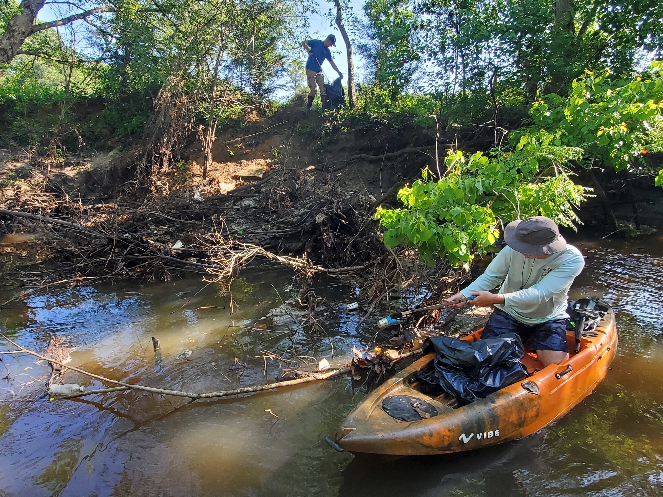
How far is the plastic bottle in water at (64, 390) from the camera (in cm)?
417.6
